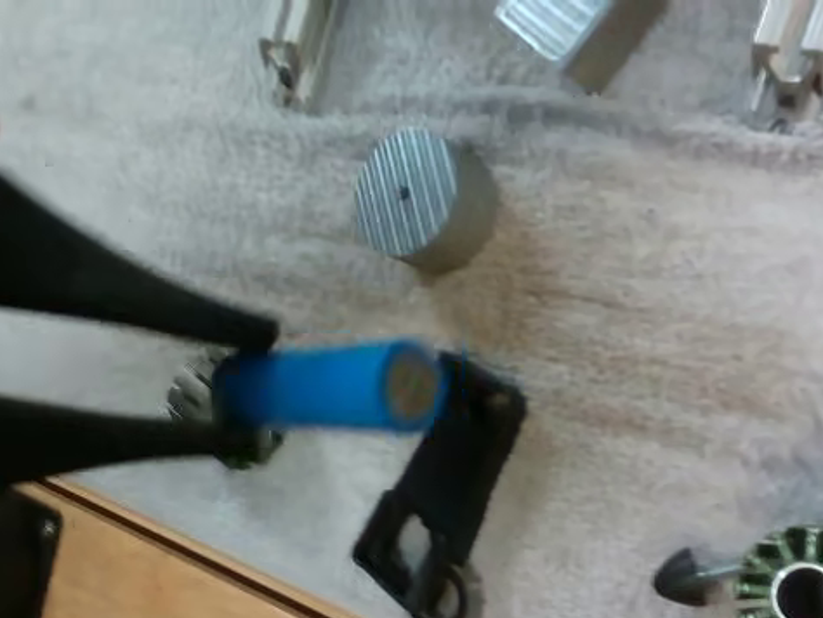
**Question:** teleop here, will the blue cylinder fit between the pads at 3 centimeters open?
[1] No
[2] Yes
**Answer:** [2] Yes

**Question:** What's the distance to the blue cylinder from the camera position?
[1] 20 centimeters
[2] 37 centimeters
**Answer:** [1] 20 centimeters

